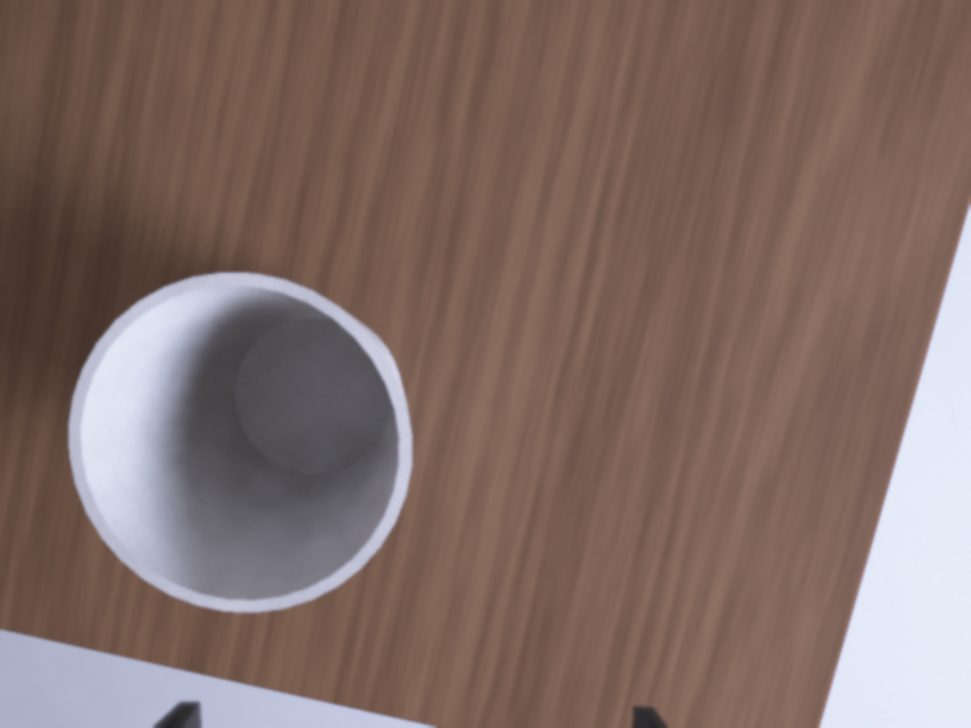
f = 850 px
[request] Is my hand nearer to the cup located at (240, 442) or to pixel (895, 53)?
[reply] The cup located at (240, 442).
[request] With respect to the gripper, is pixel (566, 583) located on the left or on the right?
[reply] Right.
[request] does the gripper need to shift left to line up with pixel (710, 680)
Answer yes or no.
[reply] No.
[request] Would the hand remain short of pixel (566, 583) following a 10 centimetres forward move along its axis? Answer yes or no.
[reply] Yes.
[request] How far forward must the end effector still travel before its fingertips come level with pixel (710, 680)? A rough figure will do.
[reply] ~16 centimetres.
